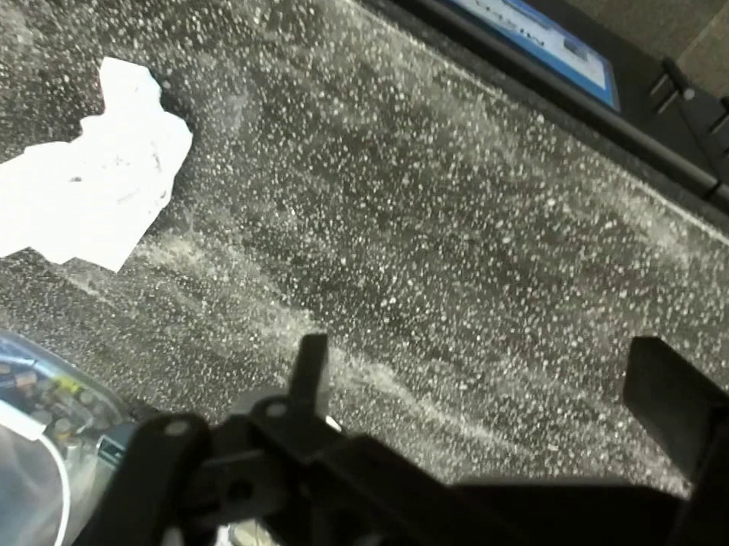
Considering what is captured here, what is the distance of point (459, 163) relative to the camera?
0.291 meters

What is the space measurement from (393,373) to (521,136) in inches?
7.22

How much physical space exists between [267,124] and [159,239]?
0.422 ft

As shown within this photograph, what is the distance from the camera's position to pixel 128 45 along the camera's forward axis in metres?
0.319

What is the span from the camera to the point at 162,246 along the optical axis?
15.40 inches

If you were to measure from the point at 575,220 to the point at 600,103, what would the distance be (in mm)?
187

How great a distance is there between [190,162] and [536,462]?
0.996 feet

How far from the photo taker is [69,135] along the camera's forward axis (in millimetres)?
366

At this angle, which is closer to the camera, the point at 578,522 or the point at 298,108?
the point at 578,522

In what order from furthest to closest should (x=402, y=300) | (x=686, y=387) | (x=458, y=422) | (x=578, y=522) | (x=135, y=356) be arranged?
1. (x=135, y=356)
2. (x=458, y=422)
3. (x=402, y=300)
4. (x=686, y=387)
5. (x=578, y=522)

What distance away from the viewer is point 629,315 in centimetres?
30.3

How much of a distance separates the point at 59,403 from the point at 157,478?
0.437 m

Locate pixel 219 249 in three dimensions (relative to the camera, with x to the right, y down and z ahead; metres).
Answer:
(-0.098, -0.016, 0.376)

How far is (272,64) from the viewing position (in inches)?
11.68

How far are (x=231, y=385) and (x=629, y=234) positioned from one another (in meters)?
0.311

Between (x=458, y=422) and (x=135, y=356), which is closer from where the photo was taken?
(x=458, y=422)

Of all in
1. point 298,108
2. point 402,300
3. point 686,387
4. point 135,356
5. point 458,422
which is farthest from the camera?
point 135,356

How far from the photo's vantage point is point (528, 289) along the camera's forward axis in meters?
0.315

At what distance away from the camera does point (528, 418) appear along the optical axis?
14.33 inches

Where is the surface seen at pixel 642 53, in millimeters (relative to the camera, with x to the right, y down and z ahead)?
(442, -349, 881)

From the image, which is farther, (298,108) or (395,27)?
(298,108)

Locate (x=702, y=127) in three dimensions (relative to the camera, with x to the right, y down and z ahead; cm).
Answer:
(33.5, -14.4, 54.9)

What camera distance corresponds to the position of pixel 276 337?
0.400 metres
